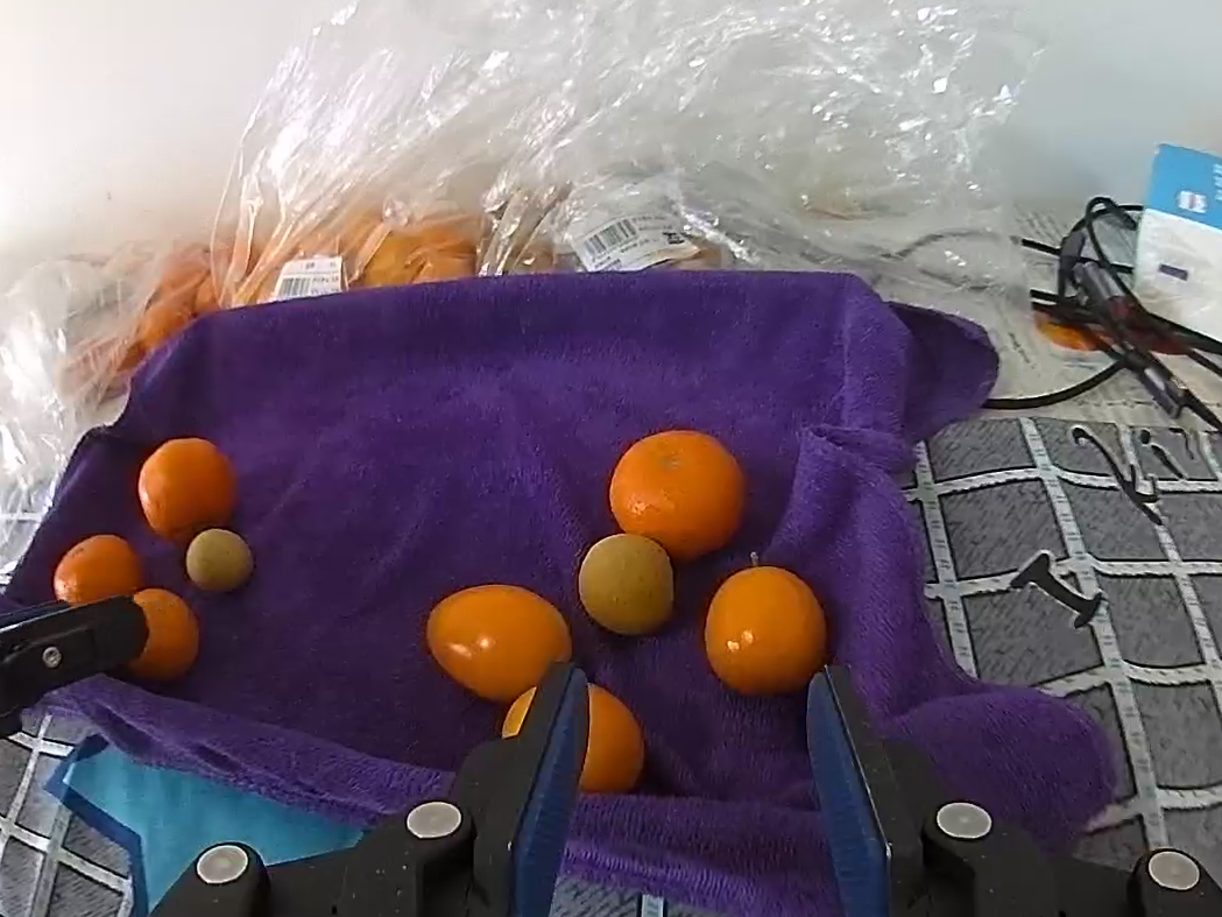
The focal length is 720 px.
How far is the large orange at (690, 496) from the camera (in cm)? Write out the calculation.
True span ~ 4.0 cm
Edge pixels: (621, 458), (739, 524)
Span in the image = sqrt((739 - 621)**2 + (524 - 458)**2) = 135 px
Depth = focal length * true span / span in the image = 720 * 4.0 / 135 = 21.3 cm
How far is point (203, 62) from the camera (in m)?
0.32
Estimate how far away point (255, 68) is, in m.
0.33
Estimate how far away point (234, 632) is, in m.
0.21
